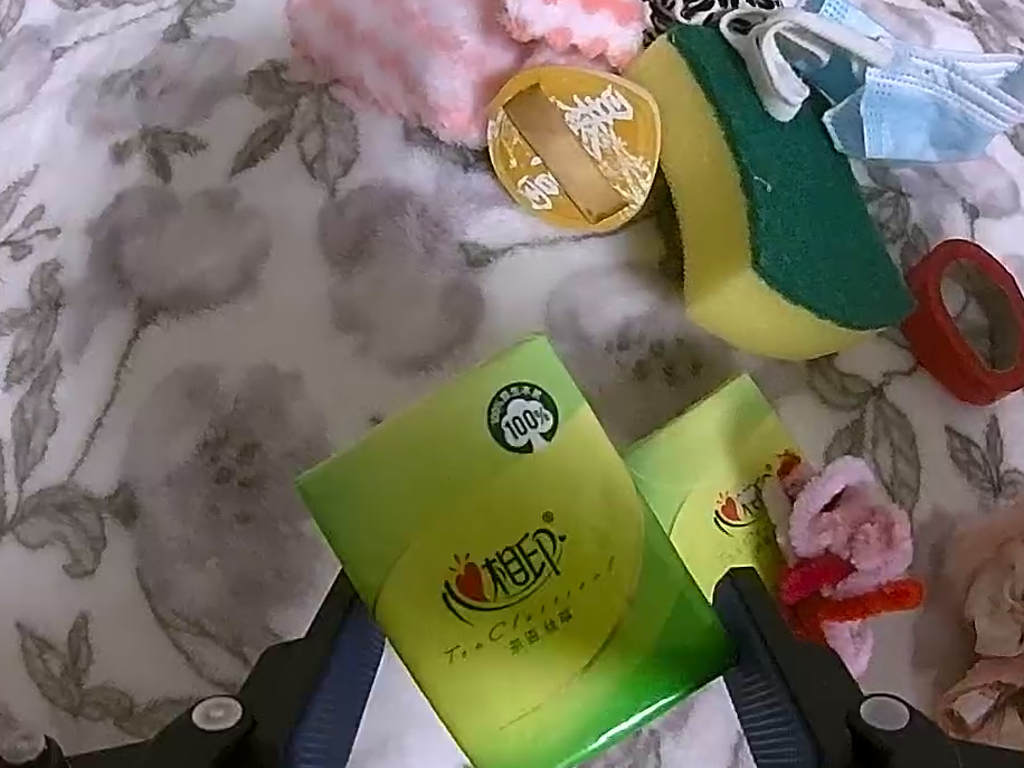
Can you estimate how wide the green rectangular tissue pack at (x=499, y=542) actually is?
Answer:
1.7 in.
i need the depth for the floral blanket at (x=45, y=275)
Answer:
7.1 in.
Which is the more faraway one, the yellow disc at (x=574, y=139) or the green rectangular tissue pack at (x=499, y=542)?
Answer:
The yellow disc.
